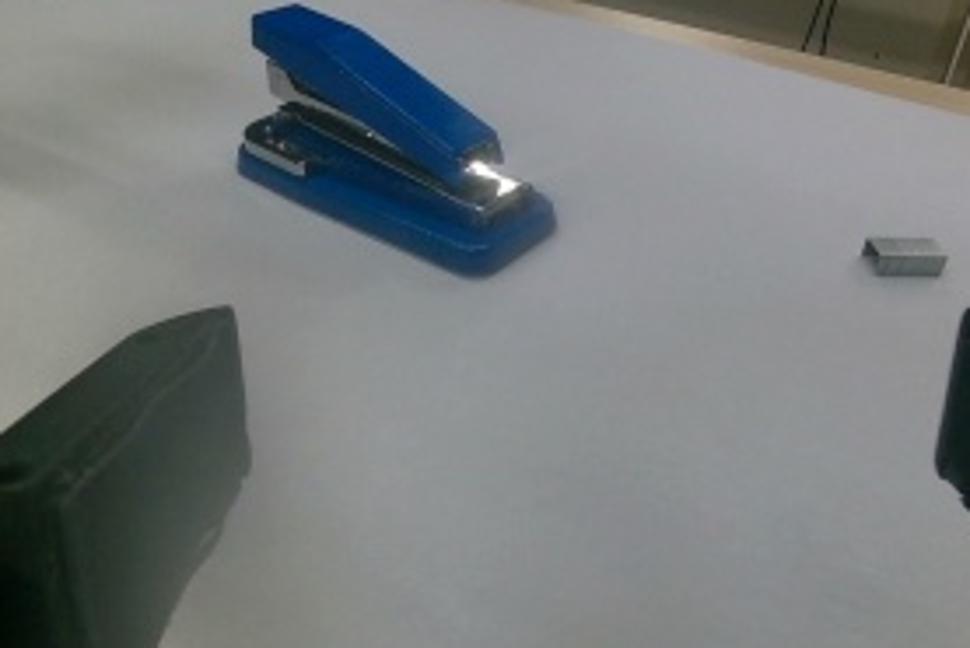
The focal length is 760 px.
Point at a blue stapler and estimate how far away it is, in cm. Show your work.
Position in the image: (376, 152)
Opposite edges: (358, 224), (423, 77)
Size in pixels = sqrt((423 - 358)^2 + (224 - 77)^2) = 161 px
Actual size ≈ 5.7 cm
Distance from the camera = focal length * actual size / size in pixels = 760 * 5.7 / 161 = 26.9 cm
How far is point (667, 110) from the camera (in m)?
0.373
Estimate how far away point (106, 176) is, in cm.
30.6
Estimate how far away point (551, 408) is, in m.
0.207
